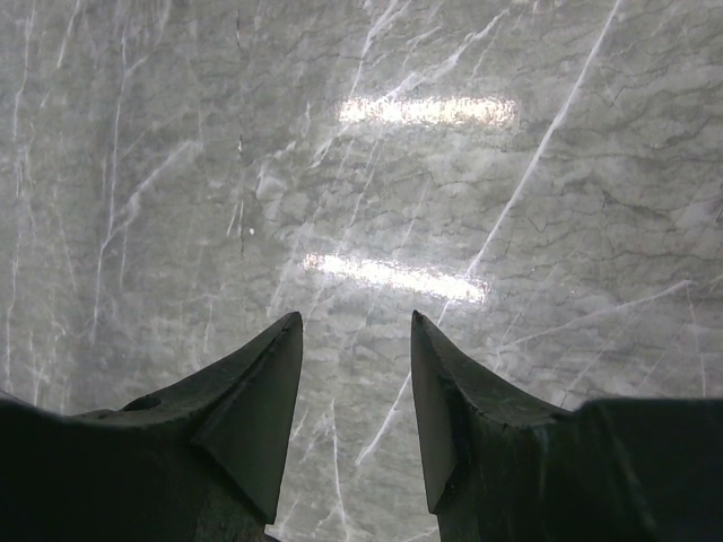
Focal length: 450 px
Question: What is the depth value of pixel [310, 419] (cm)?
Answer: It's roughly 31 centimetres from the lens.

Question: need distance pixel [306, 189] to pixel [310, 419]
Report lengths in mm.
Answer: Around 161 millimetres.

